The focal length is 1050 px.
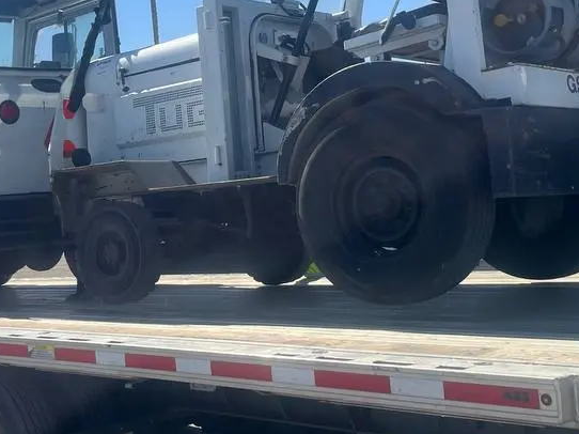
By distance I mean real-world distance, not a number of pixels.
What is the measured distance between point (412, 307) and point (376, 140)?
3.13ft

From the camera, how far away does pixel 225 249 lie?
5759mm

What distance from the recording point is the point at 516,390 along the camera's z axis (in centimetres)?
305

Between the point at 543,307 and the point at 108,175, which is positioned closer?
the point at 543,307

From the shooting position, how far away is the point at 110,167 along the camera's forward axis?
6.01 meters

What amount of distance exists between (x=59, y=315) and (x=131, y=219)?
677 millimetres

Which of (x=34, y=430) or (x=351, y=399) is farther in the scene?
(x=34, y=430)

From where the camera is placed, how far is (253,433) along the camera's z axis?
5.69 metres

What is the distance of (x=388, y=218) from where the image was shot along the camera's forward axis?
4.60 meters

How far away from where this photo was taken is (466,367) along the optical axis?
325 cm

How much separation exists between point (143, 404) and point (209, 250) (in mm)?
1106

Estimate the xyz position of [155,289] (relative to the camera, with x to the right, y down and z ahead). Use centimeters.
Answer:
(-91, 49, 711)

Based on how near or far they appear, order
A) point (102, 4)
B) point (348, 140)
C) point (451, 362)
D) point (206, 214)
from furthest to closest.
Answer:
1. point (102, 4)
2. point (206, 214)
3. point (348, 140)
4. point (451, 362)

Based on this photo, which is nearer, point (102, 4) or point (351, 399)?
point (351, 399)

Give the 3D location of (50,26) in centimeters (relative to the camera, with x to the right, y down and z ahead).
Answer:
(-177, -142, 763)

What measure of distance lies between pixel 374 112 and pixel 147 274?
177cm

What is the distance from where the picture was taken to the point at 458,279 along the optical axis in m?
4.50

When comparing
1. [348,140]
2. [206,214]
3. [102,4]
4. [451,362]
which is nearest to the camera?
[451,362]

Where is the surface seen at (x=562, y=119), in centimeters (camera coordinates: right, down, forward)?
(113, -41, 453)

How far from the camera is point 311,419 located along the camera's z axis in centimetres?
422

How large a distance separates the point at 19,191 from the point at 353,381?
13.4 ft

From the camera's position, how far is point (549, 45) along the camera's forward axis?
4.76 meters

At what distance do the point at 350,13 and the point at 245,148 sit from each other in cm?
125
